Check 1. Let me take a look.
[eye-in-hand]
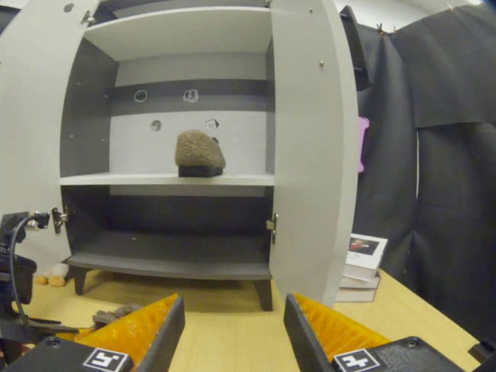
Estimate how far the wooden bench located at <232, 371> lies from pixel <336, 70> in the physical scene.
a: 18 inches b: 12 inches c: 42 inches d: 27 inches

a

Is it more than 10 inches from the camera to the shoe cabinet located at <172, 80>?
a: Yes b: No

a

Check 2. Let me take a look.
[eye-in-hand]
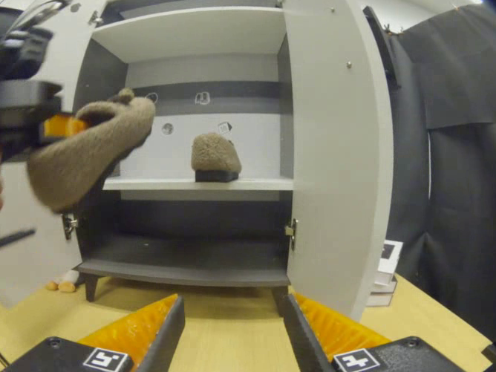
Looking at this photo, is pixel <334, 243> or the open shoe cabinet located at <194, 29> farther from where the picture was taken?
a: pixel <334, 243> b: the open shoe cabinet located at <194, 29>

b

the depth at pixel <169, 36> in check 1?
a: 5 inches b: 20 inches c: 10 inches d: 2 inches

b

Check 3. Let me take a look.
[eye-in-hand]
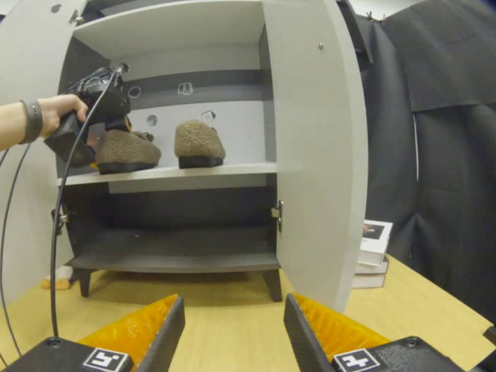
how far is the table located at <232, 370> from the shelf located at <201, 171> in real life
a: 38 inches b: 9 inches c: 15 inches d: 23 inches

c

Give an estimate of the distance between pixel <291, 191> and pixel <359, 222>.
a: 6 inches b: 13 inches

a

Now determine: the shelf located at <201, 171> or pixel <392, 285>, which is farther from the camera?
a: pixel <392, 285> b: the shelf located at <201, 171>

a

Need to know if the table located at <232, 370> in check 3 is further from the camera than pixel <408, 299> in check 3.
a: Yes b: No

b

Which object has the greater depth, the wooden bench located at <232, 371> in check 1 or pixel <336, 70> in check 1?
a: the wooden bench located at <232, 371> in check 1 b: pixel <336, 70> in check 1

a

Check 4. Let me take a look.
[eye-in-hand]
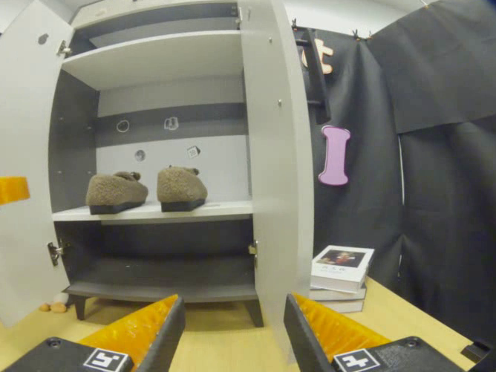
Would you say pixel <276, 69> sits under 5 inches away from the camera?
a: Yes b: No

b

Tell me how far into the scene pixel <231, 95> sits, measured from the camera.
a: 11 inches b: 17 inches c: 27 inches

c

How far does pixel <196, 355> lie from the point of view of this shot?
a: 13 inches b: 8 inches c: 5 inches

a

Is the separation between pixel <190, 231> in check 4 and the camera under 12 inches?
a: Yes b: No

b

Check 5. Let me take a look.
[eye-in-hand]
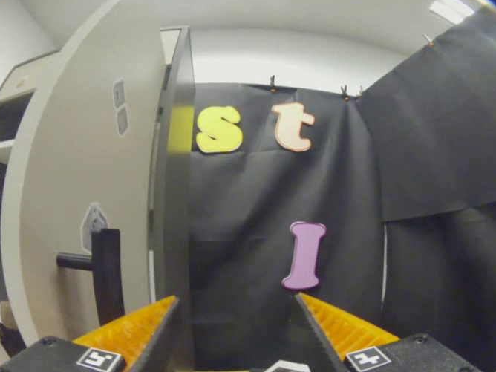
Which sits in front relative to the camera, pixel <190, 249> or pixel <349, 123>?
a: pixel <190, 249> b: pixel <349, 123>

a

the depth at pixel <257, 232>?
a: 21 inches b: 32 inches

b

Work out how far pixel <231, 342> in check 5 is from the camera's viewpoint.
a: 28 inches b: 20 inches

a

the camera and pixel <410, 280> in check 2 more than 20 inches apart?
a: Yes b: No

a

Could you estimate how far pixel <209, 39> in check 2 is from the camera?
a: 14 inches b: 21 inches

b

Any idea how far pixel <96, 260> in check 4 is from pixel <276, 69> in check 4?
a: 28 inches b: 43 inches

a

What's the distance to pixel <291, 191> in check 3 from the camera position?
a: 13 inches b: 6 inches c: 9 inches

a

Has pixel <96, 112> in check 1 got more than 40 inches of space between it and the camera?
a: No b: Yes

a

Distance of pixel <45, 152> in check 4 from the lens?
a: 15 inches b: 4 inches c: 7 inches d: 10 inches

a

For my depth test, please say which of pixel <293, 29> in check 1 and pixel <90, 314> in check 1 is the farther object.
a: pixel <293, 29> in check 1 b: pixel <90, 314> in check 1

b

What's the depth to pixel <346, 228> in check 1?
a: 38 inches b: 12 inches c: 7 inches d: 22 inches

c

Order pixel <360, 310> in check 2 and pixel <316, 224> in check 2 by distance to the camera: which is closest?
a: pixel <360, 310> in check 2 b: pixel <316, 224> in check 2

a

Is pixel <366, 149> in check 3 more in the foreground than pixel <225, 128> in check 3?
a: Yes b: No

a

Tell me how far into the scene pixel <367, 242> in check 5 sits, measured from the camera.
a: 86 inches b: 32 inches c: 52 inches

b

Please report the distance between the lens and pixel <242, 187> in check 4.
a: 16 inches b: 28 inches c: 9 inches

b

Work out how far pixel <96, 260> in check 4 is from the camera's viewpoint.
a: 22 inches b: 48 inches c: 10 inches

a

